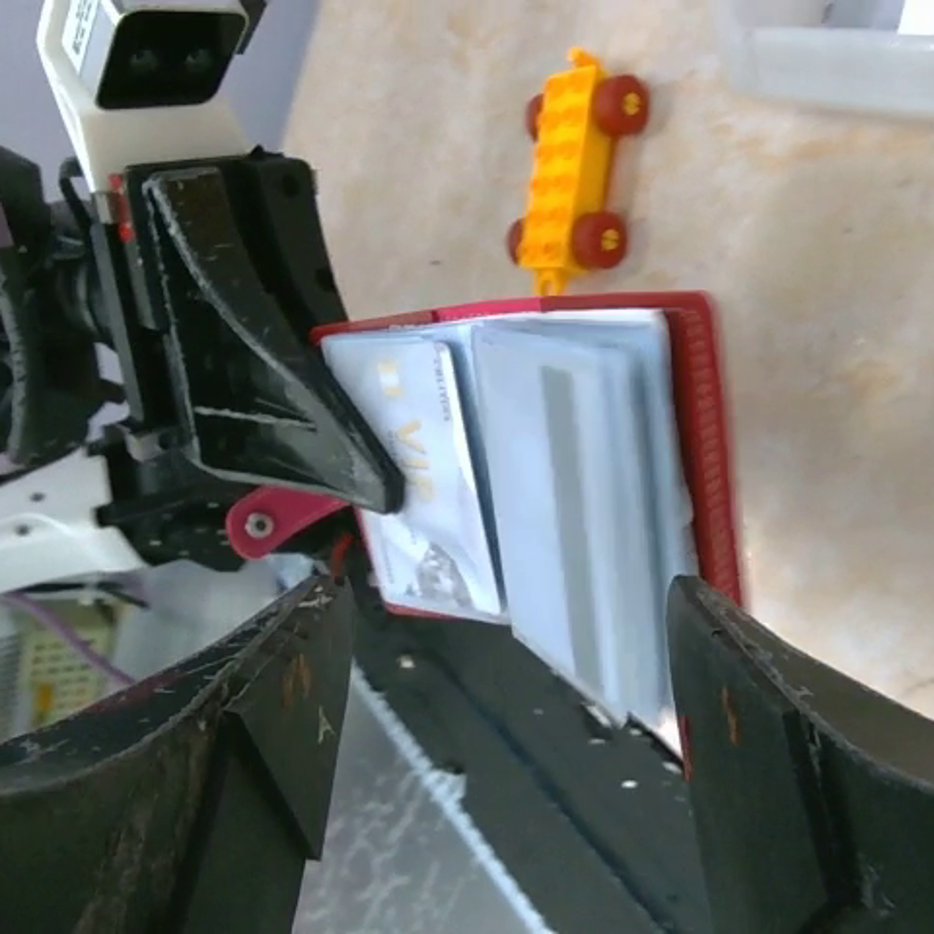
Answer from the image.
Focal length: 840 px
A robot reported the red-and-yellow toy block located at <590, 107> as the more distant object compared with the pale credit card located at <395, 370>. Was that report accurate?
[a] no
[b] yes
[b]

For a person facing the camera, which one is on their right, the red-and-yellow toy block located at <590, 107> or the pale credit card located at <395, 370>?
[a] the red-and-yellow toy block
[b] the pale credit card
[b]

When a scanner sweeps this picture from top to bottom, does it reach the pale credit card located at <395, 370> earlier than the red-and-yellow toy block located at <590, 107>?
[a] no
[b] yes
[a]

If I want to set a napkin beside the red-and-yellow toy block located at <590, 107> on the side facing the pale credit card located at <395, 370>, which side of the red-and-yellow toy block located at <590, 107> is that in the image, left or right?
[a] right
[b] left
[b]

